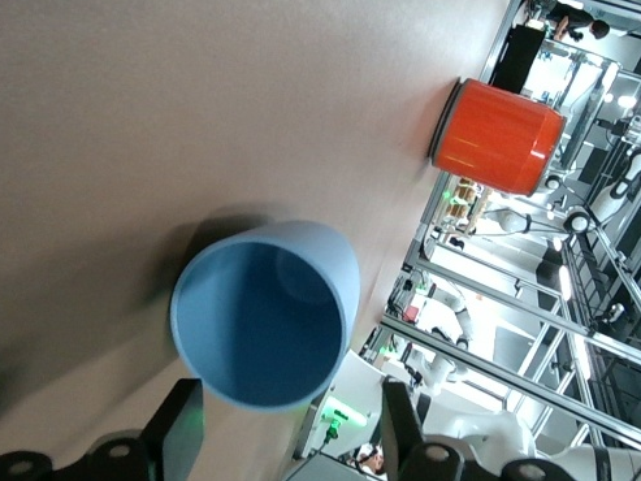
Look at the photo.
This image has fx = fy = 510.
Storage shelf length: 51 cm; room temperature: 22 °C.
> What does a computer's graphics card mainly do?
It renders images for display.
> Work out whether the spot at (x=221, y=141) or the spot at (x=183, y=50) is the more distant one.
The spot at (x=221, y=141)
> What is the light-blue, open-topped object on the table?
It is a light-blue cup.
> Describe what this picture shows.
A gripper is near a light-blue cup on a plain tabletop, with a red-orange cylindrical object further back and robot arms and metal frames in the background.
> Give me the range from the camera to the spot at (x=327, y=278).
Approximately 19.7 centimeters
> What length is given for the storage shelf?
51 cm
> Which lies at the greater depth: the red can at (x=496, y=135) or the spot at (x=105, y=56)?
The red can at (x=496, y=135)
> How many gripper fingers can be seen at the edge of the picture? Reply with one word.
Two
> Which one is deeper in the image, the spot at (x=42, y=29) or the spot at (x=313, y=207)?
The spot at (x=313, y=207)
